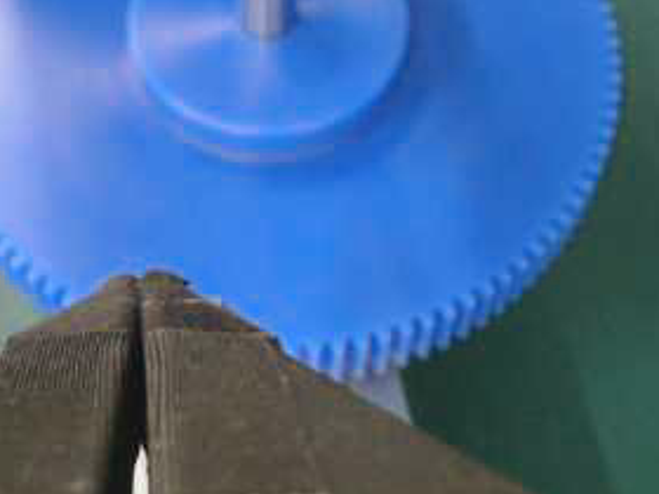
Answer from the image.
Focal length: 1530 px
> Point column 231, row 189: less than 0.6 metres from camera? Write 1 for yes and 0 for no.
1
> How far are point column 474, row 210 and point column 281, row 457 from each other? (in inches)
The distance is about 8.6 inches.
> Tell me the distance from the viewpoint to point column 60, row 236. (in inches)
12.3 inches or so.
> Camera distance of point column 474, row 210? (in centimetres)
The camera is 32.0 centimetres from point column 474, row 210.
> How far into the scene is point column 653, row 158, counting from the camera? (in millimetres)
Depth: 390 millimetres.
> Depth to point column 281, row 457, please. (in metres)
I'd say 0.104 metres.
